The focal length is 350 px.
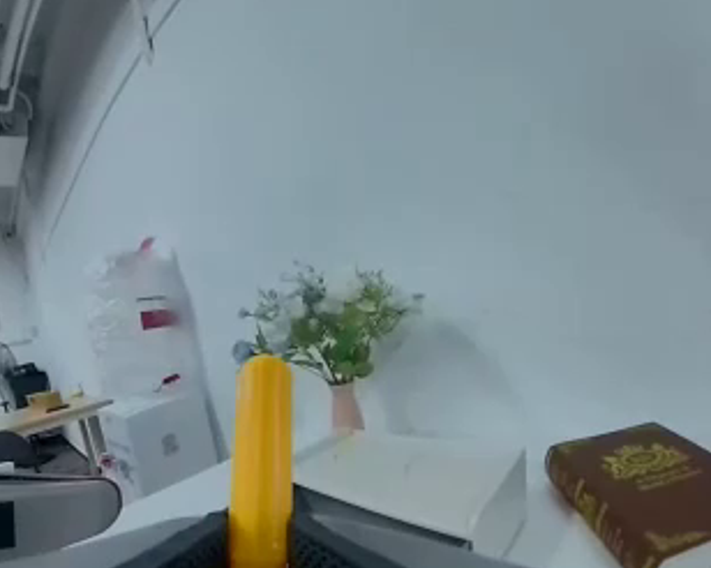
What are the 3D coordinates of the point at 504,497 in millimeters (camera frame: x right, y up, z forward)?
(145, -183, 282)

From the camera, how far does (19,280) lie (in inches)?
138.83

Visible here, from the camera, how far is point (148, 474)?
0.799 metres

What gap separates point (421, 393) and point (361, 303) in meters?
0.270

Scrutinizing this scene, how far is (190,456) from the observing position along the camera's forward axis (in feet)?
3.071

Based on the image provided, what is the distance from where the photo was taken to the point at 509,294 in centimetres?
55.4

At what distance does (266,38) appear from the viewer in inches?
31.05

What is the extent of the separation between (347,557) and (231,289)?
92.4 cm

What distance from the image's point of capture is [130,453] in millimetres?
796

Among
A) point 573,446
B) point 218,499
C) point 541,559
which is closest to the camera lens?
point 541,559

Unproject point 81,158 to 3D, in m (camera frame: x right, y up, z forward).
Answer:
(-1.528, 0.824, 1.643)

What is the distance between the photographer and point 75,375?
2.348 meters

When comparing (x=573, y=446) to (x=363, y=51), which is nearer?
(x=573, y=446)

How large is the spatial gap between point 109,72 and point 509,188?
1831 mm

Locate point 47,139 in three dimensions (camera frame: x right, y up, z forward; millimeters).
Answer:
(-2449, 1372, 2188)

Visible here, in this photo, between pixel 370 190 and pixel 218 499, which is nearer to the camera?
pixel 218 499

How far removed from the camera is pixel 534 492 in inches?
15.01

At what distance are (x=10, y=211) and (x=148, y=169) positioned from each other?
169.91 inches

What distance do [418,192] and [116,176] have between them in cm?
141.7

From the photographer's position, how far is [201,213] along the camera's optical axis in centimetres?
98.6

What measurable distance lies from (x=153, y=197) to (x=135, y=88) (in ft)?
1.697

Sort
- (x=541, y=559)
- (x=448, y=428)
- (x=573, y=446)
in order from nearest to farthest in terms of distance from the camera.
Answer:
(x=541, y=559) → (x=573, y=446) → (x=448, y=428)

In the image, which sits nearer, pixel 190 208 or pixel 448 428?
pixel 448 428
